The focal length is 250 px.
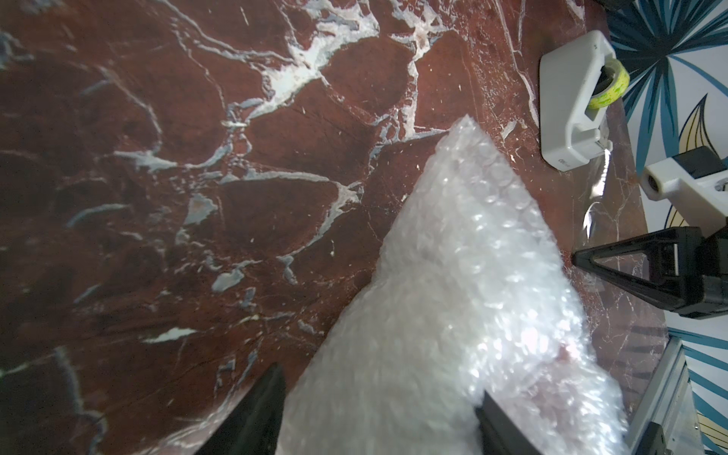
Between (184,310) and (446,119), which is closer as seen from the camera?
(184,310)

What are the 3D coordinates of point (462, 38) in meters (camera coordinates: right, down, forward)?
(0.086, -0.152, 0.218)

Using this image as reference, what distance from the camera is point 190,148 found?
0.113 metres

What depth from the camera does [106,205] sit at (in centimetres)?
9.7

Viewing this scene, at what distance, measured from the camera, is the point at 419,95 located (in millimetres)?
186

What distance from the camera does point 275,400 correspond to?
84 mm

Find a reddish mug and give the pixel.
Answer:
(567, 351)

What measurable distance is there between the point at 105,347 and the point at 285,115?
0.390ft

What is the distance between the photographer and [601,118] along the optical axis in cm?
26.6

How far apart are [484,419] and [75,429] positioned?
13.5 centimetres

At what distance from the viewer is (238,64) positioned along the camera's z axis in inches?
4.95

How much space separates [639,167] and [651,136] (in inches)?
2.00

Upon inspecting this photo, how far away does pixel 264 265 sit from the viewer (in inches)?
4.88

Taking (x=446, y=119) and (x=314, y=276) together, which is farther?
(x=446, y=119)

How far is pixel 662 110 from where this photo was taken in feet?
1.398

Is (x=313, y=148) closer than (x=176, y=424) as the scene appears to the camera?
No

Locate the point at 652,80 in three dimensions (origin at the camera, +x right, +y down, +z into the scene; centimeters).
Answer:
(48.9, -23.0, 42.8)

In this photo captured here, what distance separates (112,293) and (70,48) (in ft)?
0.290
